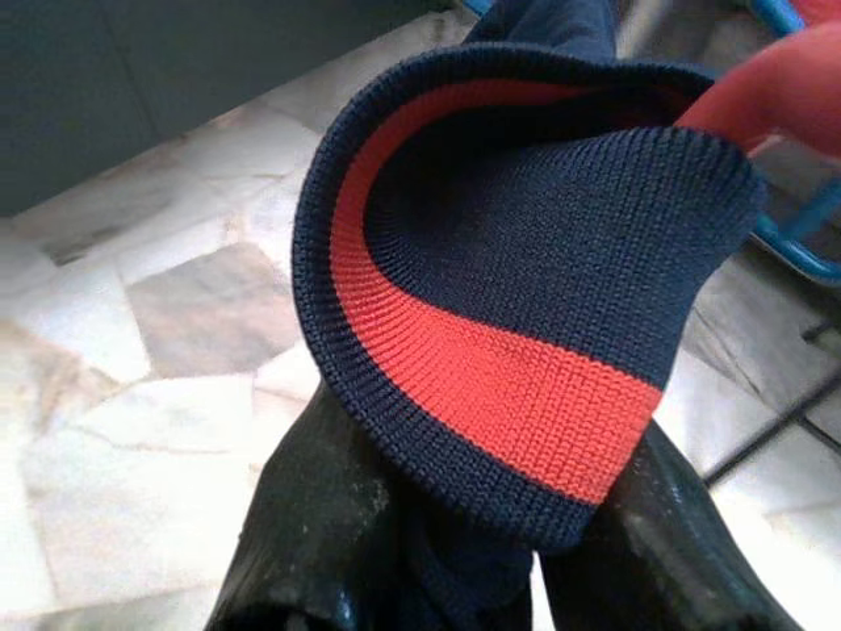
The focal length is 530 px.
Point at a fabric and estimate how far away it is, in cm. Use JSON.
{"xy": [513, 229], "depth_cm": 6.5}
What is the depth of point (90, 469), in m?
0.696
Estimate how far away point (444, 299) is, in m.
0.067
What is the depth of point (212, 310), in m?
0.834
